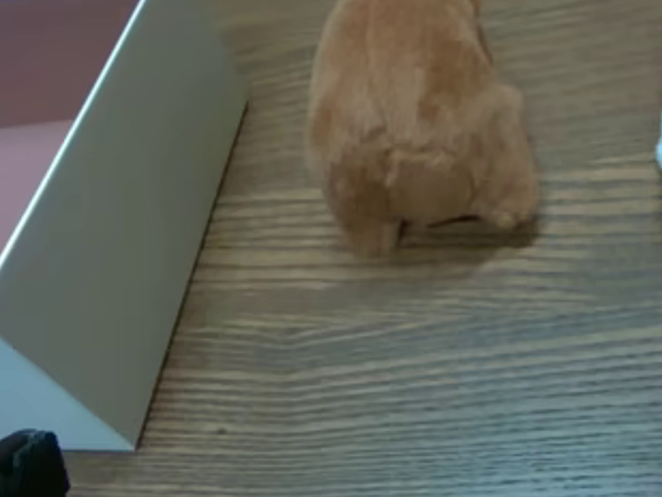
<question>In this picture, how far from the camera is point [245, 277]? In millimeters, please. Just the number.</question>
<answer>293</answer>
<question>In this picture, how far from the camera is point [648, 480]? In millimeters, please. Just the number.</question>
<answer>202</answer>
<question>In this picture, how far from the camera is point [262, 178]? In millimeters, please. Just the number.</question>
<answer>328</answer>
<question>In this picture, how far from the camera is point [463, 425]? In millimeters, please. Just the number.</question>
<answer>228</answer>
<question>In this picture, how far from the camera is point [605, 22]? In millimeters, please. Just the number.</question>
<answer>334</answer>
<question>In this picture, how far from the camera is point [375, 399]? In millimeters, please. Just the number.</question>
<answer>243</answer>
